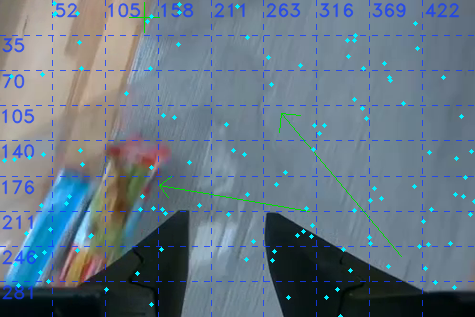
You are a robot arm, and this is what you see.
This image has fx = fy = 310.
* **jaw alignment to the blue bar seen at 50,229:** 13.0 cm to the left, 6.5 cm down
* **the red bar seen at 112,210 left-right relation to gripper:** left
